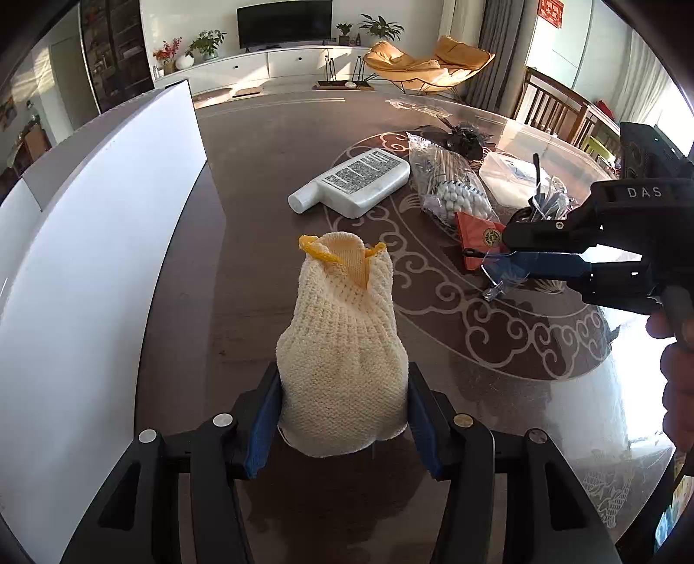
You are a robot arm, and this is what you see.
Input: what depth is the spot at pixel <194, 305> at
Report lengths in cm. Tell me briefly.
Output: 15.1 cm.
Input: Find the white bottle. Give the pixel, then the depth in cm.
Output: <356, 182>, 19.2 cm
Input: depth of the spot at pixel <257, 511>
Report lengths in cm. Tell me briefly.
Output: Roughly 9.6 cm from the viewpoint.
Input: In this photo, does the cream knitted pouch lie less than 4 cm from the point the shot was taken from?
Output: no
